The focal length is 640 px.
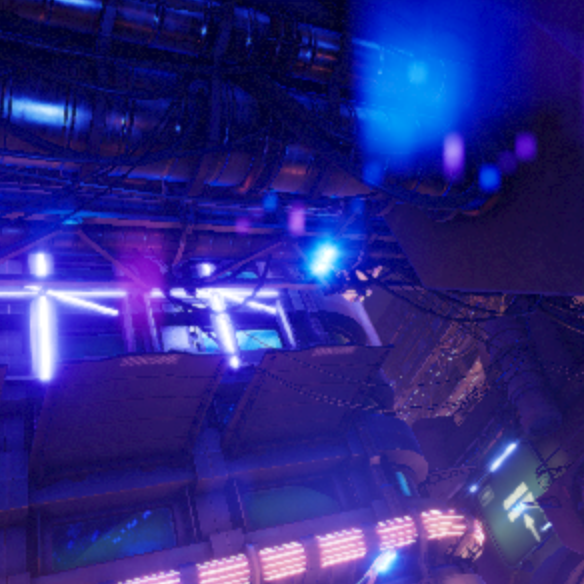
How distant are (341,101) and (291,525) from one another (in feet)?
42.2

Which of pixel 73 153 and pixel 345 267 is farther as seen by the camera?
pixel 345 267

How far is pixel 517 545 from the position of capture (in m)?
45.4

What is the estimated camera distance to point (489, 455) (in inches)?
1936

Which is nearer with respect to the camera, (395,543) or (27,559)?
(27,559)

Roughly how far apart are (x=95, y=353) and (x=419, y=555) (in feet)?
37.9

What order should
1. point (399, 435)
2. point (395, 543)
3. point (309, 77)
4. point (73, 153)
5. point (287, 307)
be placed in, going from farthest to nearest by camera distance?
point (287, 307) > point (399, 435) > point (395, 543) > point (309, 77) > point (73, 153)

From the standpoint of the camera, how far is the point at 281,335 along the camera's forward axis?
969 inches

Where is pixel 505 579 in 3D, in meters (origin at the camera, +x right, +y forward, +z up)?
(15.30, 47.33, -19.74)

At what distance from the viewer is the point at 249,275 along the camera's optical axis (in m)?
26.6

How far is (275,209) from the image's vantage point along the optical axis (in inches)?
649

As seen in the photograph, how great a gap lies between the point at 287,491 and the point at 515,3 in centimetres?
1528

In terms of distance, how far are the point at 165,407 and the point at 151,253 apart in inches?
172

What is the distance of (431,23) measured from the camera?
395 inches

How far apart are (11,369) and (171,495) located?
18.5ft

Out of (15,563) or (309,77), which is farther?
(15,563)

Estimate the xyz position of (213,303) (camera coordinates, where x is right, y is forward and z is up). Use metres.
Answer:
(-2.62, 23.12, -0.19)

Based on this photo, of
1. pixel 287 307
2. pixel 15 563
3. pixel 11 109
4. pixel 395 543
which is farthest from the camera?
pixel 287 307

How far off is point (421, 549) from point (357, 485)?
2.71m

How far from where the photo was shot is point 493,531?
156 feet

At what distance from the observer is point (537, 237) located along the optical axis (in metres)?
11.1

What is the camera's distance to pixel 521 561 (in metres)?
44.9

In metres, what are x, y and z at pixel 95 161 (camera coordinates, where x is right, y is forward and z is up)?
(-2.11, 7.13, 1.48)
